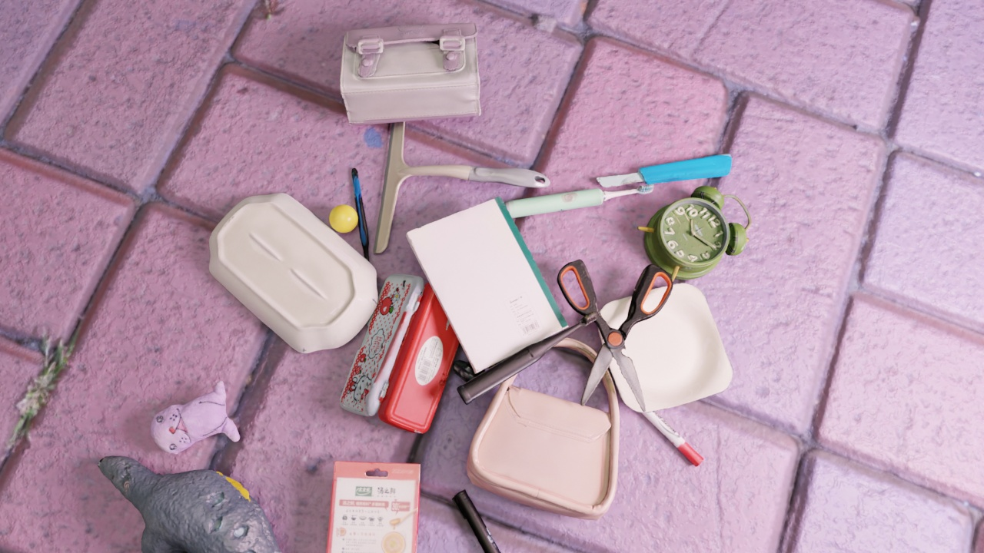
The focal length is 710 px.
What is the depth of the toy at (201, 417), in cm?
93.1
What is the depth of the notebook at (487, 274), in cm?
95.6
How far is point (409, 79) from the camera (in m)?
0.98
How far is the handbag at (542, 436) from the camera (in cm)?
93.9
